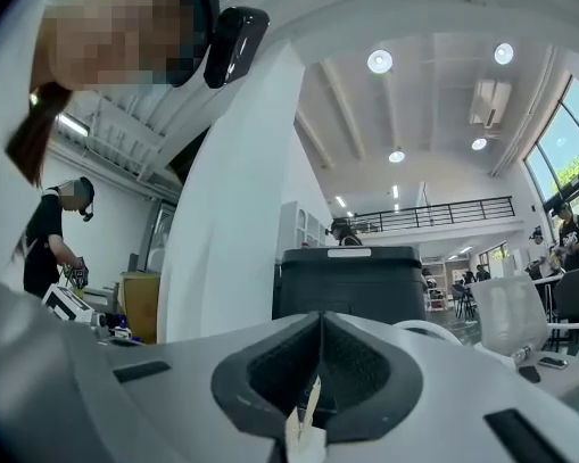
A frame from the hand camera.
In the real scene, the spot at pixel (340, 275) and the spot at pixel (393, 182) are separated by 18.5 ft, point to point.
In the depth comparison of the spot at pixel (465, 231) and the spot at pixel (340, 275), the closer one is the spot at pixel (340, 275).
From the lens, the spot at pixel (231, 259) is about 1.4 ft away.
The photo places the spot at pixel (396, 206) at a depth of 16.9 ft.
